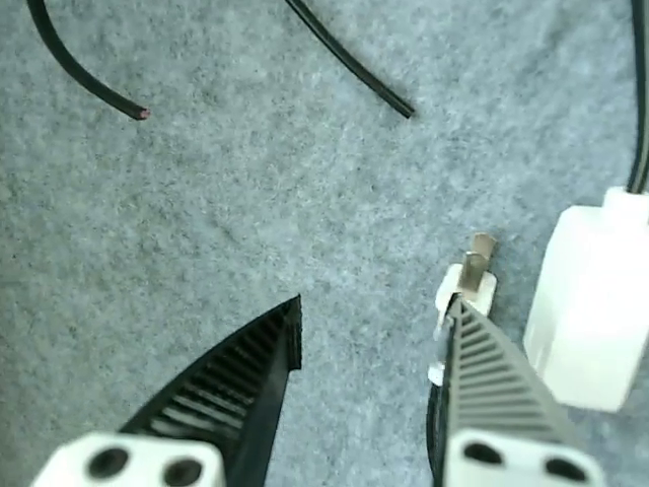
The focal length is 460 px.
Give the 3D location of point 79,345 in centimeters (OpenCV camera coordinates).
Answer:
(-11.5, 4.8, 21.6)

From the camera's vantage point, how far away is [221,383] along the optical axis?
0.310 ft

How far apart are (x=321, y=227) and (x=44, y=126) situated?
0.384 ft

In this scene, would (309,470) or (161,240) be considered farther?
(309,470)

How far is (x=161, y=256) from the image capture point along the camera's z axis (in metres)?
0.181

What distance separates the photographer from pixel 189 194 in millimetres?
167

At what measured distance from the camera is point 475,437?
0.077 meters

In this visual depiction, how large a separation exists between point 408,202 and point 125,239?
115mm

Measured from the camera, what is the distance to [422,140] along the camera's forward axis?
134 mm

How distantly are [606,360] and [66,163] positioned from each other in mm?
193

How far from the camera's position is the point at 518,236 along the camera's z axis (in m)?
0.135

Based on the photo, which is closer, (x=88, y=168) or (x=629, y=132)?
(x=629, y=132)

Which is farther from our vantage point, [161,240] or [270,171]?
[161,240]

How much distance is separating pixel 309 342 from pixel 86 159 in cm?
11.0

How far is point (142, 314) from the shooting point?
196 mm

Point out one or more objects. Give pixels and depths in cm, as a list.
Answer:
- white plug [466, 289]: 13.6 cm

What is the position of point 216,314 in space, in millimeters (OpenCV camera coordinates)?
(-43, 28, 183)

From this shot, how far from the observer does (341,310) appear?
16.4cm
